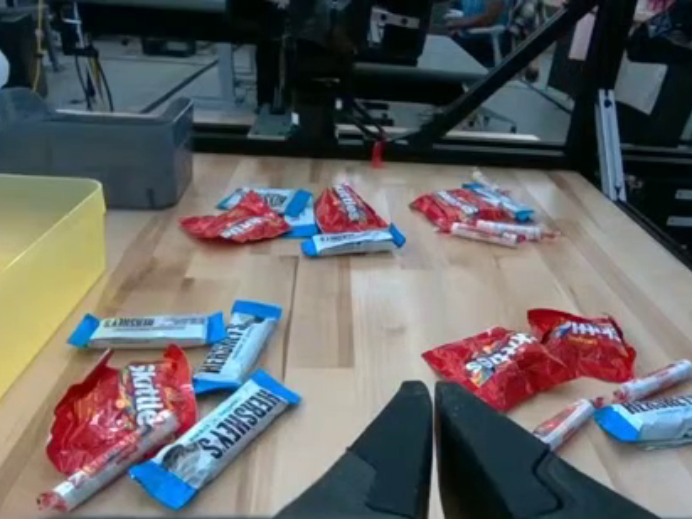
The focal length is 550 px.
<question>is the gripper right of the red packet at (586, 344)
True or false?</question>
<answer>False.</answer>
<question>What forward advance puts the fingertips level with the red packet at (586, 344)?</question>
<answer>Approximately 240 mm.</answer>
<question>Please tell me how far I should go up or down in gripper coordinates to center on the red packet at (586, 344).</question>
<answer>Down by 92 mm.</answer>
